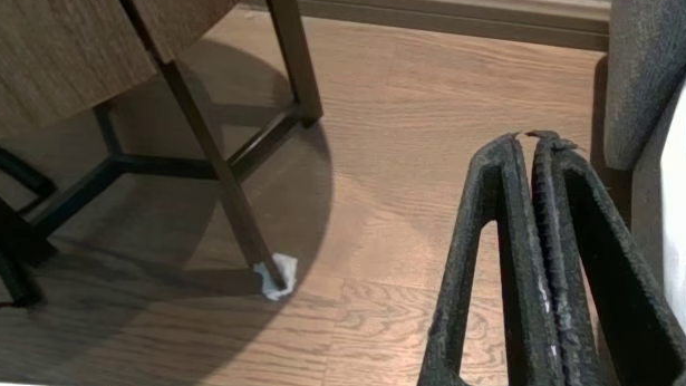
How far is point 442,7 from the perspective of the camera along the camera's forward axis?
2.920 ft

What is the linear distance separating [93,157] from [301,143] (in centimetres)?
27.6

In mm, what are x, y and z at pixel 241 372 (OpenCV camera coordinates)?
(-114, 207, 868)

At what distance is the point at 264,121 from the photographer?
3.491ft

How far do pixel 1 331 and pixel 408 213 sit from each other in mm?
514

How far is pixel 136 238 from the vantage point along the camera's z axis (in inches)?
38.44

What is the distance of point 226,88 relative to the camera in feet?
3.629

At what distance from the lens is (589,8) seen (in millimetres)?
790

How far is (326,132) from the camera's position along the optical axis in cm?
103.6

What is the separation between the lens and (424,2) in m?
0.893

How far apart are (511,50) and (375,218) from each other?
32.6 centimetres

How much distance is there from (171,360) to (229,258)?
0.141 metres

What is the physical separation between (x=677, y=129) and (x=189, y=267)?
2.208 feet

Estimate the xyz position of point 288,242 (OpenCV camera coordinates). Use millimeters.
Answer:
(-67, 63, 950)

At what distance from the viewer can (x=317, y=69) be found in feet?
3.550

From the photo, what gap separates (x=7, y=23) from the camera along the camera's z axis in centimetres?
32.8

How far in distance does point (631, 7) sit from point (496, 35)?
1.202 feet

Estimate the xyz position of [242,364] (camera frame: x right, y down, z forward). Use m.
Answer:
(-0.114, 0.199, 0.872)
